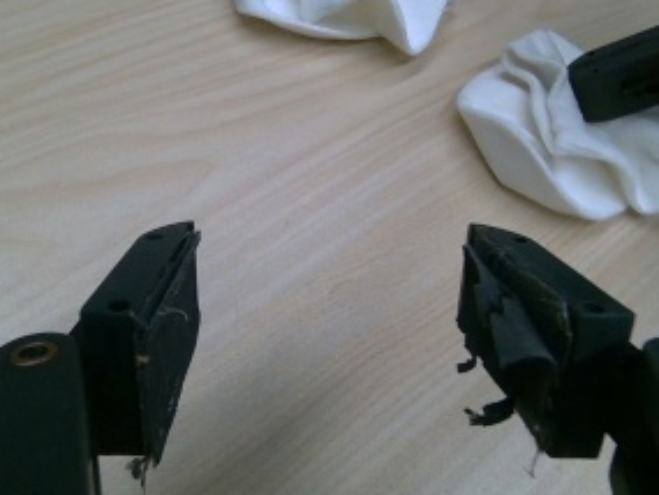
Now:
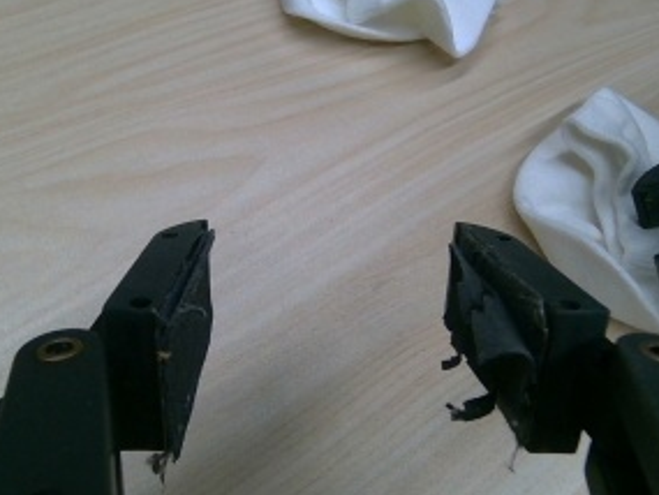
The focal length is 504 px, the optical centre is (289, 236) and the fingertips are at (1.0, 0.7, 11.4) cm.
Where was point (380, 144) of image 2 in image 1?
[336, 143]
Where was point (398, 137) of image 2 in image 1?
[355, 136]
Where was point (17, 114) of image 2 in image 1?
out of view
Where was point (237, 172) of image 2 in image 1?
[189, 176]
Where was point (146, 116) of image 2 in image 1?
[95, 121]
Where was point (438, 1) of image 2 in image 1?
out of view
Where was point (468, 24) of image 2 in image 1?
[422, 21]
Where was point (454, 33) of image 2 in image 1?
[408, 30]
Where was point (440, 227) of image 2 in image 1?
[399, 225]
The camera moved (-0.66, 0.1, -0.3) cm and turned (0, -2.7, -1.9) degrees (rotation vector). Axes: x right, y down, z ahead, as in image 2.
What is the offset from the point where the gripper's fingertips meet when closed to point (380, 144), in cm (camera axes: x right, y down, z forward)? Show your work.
In image 1: (336, 143)
Lens distortion: small
Corrected for the turn = (336, 143) rotated by (0, 2.7, 1.9) degrees = (363, 144)
Shift in x = 363 - 380 = -17 px
Pixels from centre = 363 - 289 = 74 px
Depth = (focal length * move right - pixels from centre * move ahead) / shift = (504 * (-0.66) - 74 * (-0.3)) / (-17) = (-332.64 - (-22.2)) / (-17) = -310.44 / (-17) = 18.3 cm
Right of the camera = (x - centre x) * depth / focal length = (380 - 289) * 18.3 / 504 = 3.3 cm
Down from the camera = (y - centre y) * depth / focal length = (144 - 236) * 18.3 / 504 = -3.3 cm
Offset = (right, down, depth) - fingertips = (3.3, -3.3, 18.3) - (1.0, 0.7, 11.4) = (2.3, -4.0, 6.9) cm
Between the fingers? no
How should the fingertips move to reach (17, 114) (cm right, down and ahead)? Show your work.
In image 1: out of view, so can't triangulate
Depth by eye: about 16.8 cm
Right of the camera = (x - centre x) * depth / focal length = (17 - 289) * 16.8 / 504 = -9.1 cm
Down from the camera = (y - centre y) * depth / focal length = (114 - 236) * 16.8 / 504 = -4.1 cm
Offset = (right, down, depth) - fingertips = (-9.1, -4.1, 16.8) - (1.0, 0.7, 11.4) = (-10.1, -4.8, 5.4) cm
Between the fingers? no
